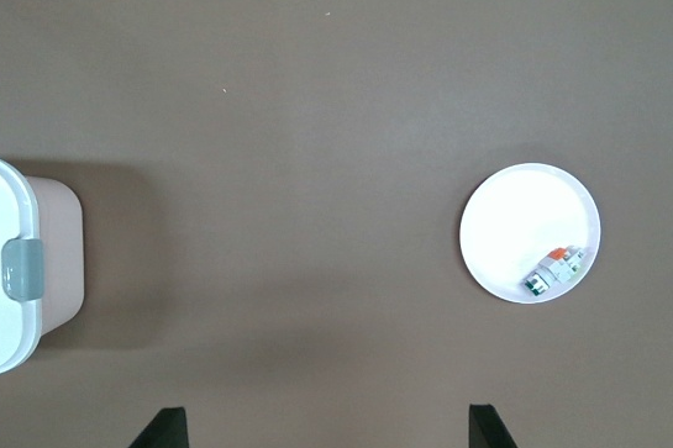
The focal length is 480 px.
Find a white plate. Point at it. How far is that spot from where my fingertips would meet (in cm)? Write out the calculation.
Where the fingertips would meet: at (328, 415), depth: about 16.4 cm
White plate: at (531, 209), depth: about 63.7 cm
Forward = object depth - fingertip depth = 63.7 - 16.4 = 47.3 cm
Right of the fingertips: about 24.1 cm
Down from the fingertips: about -10.3 cm
Straight-line distance = sqrt(forward^2 + right^2 + down^2) = sqrt(47.3^2 + 24.1^2 + (-10.3)^2) = 54.1 cm
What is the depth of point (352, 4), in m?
0.616
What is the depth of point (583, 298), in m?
0.652
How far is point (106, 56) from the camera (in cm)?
62.4
